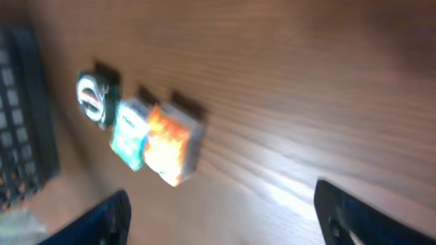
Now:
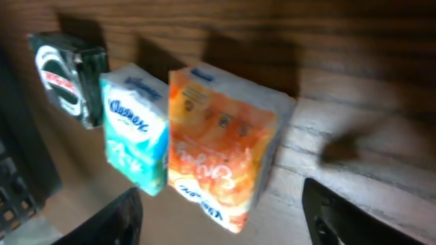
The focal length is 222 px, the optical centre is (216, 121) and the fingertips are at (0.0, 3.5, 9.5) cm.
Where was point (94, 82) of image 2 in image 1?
[112, 103]
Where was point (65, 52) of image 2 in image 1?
[99, 85]
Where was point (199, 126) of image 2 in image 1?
[161, 132]
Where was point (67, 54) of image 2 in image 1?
[100, 87]
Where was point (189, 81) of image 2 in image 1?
[160, 111]
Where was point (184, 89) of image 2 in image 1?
[157, 114]
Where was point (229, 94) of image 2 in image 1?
[175, 119]
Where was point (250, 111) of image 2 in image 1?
[183, 126]
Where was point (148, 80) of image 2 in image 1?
[142, 107]
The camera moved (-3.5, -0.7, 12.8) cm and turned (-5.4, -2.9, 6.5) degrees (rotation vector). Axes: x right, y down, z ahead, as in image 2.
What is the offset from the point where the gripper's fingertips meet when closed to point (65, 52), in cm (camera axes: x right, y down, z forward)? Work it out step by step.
Same point in image 1: (99, 85)
Lens distortion: small
Without the rotation = (99, 85) rotated by (5.4, 2.9, -6.5) degrees = (107, 77)
Disparity in x = 107 - 65 = 42 px
Pixels from centre = 107 - 216 = -109 px
Depth = (focal length × move right - pixels from centre × move ahead) / disparity = (222 × (-3.5) - (-109) × 12.8) / 42 = (-777 - (-1395.2)) / 42 = 618.2 / 42 = 14.7 cm
Right of the camera ≈ -10.1 cm
Down from the camera ≈ -4.7 cm
Offset = (right, down, depth) - fingertips = (-10.1, -4.7, 14.7) - (0.0, 3.5, 9.5) = (-10.1, -8.2, 5.2) cm
Between the fingers? no
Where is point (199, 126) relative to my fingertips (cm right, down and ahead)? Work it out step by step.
Same point in image 1: (161, 132)
Lens distortion: small
Without the rotation = (161, 132) rotated by (5.4, 2.9, -6.5) degrees = (173, 117)
Disparity in x = 173 - 199 = -26 px
Pixels from centre = 173 - 216 = -43 px
Depth = (focal length × move right - pixels from centre × move ahead) / disparity = (222 × (-3.5) - (-43) × 12.8) / (-26) = (-777 - (-550.4)) / (-26) = -226.6 / (-26) = 8.7 cm
Right of the camera = (x - centre x) × depth / focal length = (199 - 216) × 8.7 / 222 = -0.7 cm
Down from the camera = (y - centre y) × depth / focal length = (126 - 121) × 8.7 / 222 = 0.2 cm
Offset = (right, down, depth) - fingertips = (-0.7, 0.2, 8.7) - (0.0, 3.5, 9.5) = (-0.7, -3.3, -0.8) cm
Between the fingers? no
